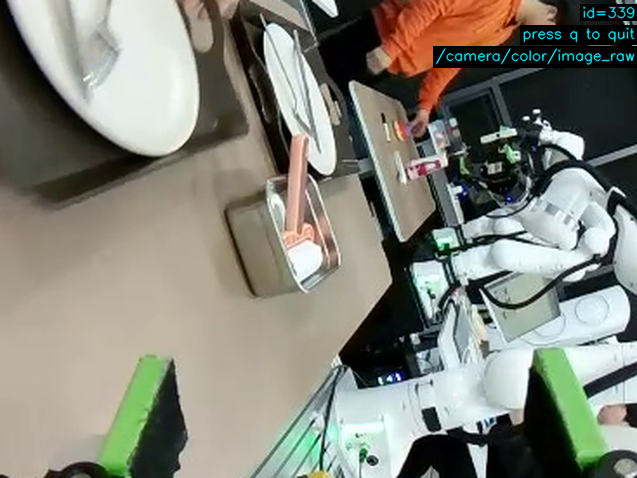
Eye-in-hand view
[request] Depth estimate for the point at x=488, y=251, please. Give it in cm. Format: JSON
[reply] {"estimate_cm": 223.4}
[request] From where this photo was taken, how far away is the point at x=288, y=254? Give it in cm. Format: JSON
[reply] {"estimate_cm": 67.3}
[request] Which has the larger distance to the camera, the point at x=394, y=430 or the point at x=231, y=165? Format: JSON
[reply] {"estimate": "point at x=394, y=430"}
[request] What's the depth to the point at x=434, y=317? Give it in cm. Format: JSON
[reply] {"estimate_cm": 224.7}
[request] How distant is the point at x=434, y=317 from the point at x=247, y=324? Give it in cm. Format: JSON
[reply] {"estimate_cm": 170.4}
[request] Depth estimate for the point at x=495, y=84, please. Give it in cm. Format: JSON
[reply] {"estimate_cm": 424.1}
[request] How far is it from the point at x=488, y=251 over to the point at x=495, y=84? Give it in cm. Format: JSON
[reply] {"estimate_cm": 239.1}
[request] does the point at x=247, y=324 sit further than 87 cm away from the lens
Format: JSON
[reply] {"estimate": false}
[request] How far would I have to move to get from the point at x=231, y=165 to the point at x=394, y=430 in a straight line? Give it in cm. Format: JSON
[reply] {"estimate_cm": 63.3}
